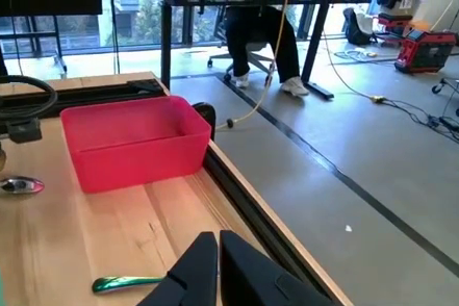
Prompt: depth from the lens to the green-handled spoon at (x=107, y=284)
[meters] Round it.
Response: 0.32 meters

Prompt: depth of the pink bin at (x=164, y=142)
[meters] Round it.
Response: 0.42 meters

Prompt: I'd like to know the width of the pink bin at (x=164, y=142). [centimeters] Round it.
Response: 18 centimeters

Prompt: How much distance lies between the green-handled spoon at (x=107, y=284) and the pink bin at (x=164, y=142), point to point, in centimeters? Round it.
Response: 19 centimeters

